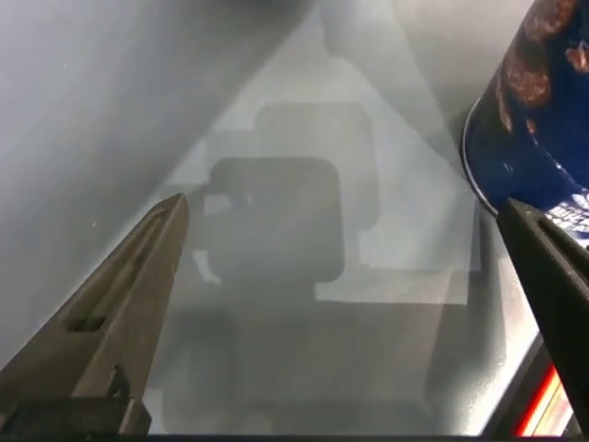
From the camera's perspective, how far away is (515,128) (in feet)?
0.35

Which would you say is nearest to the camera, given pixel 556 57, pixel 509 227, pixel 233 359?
pixel 556 57

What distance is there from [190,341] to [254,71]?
4.44 inches

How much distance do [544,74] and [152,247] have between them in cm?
10.1

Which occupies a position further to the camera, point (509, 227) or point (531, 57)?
point (509, 227)

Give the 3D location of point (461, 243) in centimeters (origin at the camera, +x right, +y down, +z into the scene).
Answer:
(6.0, 0.8, 14.0)

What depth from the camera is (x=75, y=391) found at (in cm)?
6.7

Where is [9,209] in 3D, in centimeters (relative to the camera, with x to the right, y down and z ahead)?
(-12.0, -0.5, 17.3)

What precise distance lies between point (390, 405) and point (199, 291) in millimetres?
78

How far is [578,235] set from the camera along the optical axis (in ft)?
0.39

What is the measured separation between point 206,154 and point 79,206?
57 mm

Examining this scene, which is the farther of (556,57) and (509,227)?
(509,227)

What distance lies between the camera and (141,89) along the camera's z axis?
18.0cm

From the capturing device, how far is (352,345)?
13.6cm

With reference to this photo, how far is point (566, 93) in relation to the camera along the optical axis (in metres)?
0.08

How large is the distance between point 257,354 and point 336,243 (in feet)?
0.16

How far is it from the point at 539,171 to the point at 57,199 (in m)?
0.18

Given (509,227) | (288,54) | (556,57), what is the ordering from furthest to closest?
1. (288,54)
2. (509,227)
3. (556,57)

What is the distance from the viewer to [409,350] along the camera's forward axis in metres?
0.13

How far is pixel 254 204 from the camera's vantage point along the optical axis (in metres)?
0.16

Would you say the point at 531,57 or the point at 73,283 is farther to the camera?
the point at 73,283

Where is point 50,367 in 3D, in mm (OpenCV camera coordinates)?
(-42, 25, 71)

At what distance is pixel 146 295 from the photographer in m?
0.10
